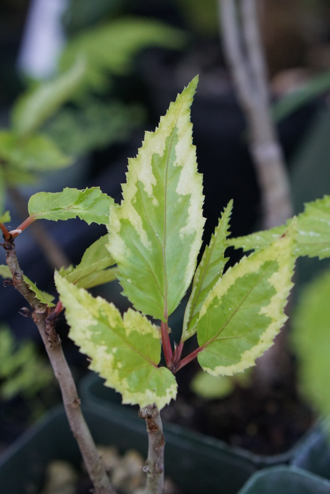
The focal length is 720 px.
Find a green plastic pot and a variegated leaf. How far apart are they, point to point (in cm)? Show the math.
Green plastic pot: at (196, 439), depth ~ 28.6 cm
Variegated leaf: at (160, 215), depth ~ 19.0 cm
Gap across the image ~ 8.6 cm
Depth gap = 28.6 - 19.0 = 9.6 cm
Total distance = sqrt(gap across the image**2 + depth gap**2) = sqrt(8.6**2 + 9.6**2) = 12.9 cm
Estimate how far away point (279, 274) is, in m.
0.180
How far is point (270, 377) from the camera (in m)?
0.340
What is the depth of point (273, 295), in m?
0.182
